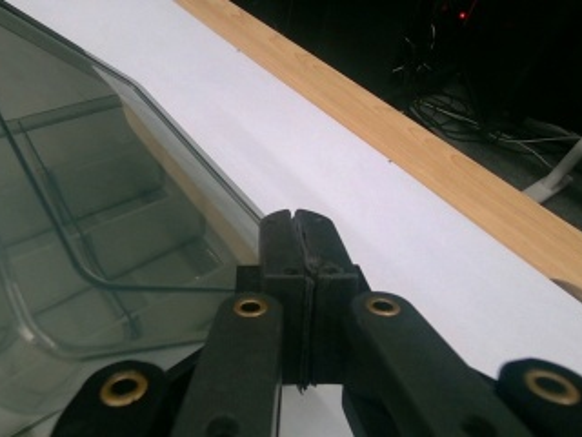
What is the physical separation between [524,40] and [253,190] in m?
1.503

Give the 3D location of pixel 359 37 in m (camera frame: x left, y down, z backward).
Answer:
(-0.237, -0.637, -1.410)

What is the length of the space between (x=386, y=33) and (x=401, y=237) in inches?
52.48

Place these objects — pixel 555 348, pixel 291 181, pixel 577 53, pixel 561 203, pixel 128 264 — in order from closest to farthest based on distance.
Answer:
pixel 128 264 < pixel 555 348 < pixel 291 181 < pixel 577 53 < pixel 561 203

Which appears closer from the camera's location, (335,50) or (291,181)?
(291,181)

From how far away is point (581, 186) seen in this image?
156.8cm

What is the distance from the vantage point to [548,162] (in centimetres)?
162.8

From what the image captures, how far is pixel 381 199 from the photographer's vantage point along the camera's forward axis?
0.929ft

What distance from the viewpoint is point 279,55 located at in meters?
0.450

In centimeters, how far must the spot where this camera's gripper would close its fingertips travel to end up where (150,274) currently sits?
11.6

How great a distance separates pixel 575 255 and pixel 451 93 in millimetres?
1765

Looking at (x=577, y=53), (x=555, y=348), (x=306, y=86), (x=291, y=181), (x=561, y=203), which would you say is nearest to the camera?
(x=555, y=348)

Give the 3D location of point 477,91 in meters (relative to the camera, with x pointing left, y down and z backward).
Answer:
(-0.733, -0.500, -1.619)

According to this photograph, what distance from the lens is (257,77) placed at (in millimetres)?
368

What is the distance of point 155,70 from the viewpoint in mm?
347

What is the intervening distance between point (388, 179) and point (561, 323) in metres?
0.137

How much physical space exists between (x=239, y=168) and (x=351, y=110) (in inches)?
6.65

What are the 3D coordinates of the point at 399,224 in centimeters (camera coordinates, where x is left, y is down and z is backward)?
(-7.1, 0.4, -27.0)

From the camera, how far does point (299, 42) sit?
1438 mm

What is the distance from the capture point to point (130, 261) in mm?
200

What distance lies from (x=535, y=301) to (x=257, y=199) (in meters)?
0.180

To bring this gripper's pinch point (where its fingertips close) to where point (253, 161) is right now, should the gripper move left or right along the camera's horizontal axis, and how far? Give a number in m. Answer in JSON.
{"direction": "left", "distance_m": 0.027}

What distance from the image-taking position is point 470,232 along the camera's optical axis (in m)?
0.278

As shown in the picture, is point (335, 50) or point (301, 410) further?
point (335, 50)

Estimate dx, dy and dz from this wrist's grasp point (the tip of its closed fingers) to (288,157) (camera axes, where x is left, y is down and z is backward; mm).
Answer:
(2, -52, -184)

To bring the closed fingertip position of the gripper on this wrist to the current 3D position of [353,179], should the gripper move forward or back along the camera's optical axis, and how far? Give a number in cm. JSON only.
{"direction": "forward", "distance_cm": 18.1}

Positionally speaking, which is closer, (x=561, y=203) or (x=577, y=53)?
(x=577, y=53)
